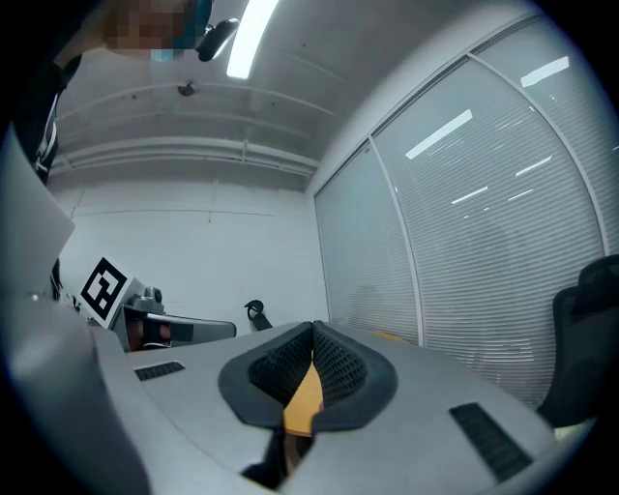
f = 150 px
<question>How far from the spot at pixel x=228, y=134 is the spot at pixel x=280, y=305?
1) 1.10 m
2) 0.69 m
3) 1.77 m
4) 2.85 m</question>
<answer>4)</answer>
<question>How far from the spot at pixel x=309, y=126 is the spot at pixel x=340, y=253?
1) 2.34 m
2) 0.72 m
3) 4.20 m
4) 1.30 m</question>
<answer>1)</answer>
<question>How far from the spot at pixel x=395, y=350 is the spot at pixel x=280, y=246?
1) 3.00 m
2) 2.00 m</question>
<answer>2)</answer>
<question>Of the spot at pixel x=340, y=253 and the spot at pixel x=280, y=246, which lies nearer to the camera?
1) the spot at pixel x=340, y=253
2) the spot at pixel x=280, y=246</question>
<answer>1)</answer>
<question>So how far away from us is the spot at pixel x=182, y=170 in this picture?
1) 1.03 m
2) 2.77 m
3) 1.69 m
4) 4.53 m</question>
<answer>3)</answer>
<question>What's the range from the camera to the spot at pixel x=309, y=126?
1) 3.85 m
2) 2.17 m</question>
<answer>2)</answer>
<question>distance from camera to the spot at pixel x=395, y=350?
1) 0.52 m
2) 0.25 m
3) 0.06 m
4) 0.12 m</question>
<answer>3)</answer>
